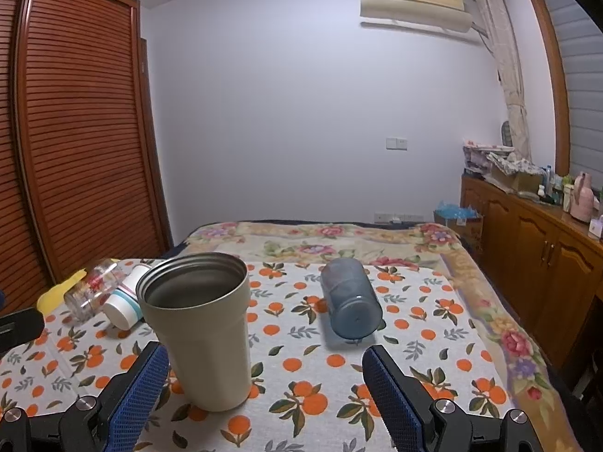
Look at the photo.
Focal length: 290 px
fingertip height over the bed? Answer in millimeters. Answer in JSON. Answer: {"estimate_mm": 140}
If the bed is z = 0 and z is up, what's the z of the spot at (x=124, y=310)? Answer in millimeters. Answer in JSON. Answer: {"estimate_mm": 40}
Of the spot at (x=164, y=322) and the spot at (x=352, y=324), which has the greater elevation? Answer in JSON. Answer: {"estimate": "spot at (x=164, y=322)"}
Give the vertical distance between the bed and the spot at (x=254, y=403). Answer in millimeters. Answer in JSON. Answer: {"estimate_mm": 0}
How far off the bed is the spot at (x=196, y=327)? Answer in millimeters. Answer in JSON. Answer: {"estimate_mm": 115}
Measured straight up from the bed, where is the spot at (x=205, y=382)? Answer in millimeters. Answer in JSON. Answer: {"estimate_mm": 51}
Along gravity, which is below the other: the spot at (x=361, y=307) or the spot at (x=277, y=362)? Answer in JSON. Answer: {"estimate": "spot at (x=277, y=362)"}
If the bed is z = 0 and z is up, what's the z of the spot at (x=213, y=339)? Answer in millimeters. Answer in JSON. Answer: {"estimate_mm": 100}
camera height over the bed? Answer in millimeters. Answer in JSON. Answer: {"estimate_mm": 231}
